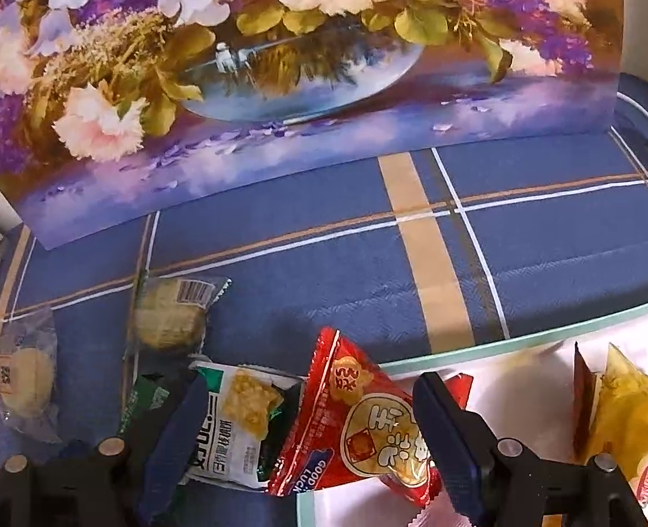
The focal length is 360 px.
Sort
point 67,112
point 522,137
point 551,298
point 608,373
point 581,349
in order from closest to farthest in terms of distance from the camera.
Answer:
point 608,373, point 581,349, point 551,298, point 67,112, point 522,137

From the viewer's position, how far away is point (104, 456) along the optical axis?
0.206 feet

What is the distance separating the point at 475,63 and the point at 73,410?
39.3cm

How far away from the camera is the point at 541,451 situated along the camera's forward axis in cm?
14.2

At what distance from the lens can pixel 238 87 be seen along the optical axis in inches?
8.66

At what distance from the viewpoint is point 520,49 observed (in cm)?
20.0

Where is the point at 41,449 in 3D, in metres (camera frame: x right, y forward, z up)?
(-0.226, 0.190, -0.147)

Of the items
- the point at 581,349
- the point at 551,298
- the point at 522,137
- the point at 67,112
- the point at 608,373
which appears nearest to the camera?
the point at 608,373

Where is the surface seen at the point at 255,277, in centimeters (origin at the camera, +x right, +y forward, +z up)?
(-4.5, 23.3, -0.9)

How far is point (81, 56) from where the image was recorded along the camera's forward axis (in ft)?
0.583

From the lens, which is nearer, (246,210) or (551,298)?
(551,298)

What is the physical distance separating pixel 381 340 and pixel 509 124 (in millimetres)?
205

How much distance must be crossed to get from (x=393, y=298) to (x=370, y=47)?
0.164 meters

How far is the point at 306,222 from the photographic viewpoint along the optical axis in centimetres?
24.9

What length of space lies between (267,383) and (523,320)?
0.148 metres

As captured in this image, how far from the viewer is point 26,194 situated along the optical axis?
25.1 cm

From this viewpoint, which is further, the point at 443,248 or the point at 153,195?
the point at 153,195

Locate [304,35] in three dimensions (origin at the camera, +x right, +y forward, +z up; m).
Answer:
(-0.011, 0.197, 0.147)

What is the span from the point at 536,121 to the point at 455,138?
7.8 cm

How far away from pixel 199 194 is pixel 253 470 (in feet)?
0.716

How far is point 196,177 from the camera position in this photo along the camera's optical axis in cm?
26.9

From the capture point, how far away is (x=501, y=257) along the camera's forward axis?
207 mm

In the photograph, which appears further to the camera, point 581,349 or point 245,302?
point 245,302
